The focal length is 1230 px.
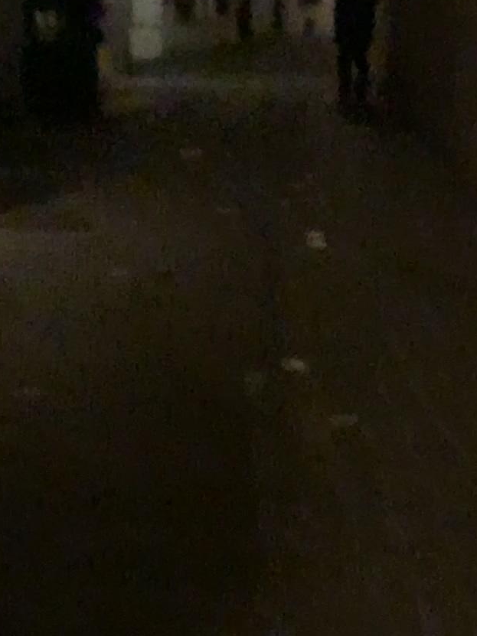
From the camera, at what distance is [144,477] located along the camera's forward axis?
3254mm

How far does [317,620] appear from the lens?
2559 millimetres

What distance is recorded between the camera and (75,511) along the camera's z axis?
3038 mm

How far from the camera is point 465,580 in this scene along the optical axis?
8.94 feet

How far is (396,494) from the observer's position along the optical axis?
3.17 metres

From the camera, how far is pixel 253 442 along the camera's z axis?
11.5ft
